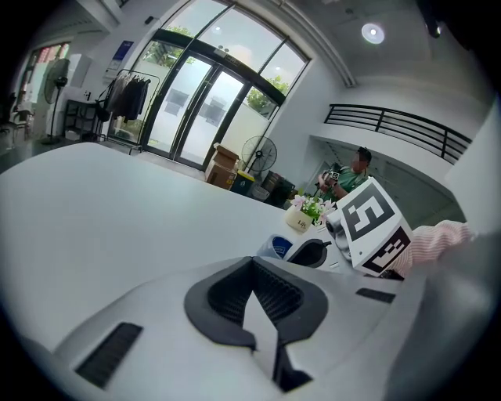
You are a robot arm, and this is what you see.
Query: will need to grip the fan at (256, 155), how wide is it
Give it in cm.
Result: 85.9
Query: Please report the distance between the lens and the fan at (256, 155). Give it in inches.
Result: 97.3
